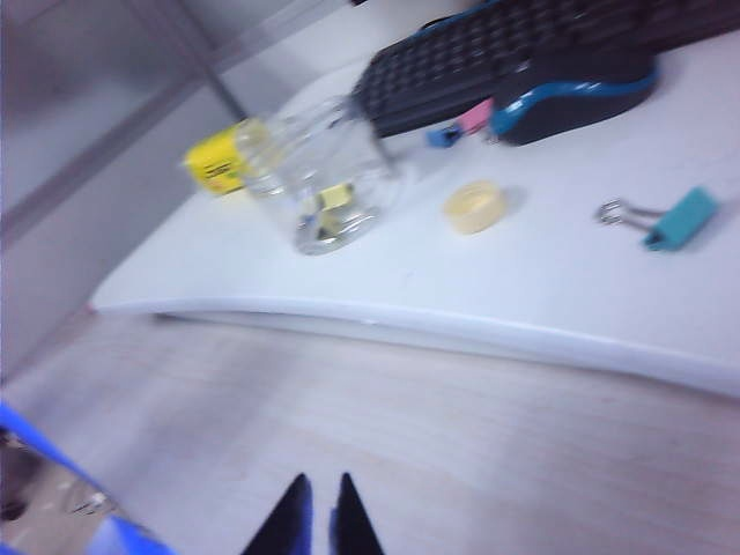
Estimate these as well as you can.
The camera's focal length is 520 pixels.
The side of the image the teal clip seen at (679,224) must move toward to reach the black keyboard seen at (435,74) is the left.
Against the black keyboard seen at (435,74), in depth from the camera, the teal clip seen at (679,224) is closer.
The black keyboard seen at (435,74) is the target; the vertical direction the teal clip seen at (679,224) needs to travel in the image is up.
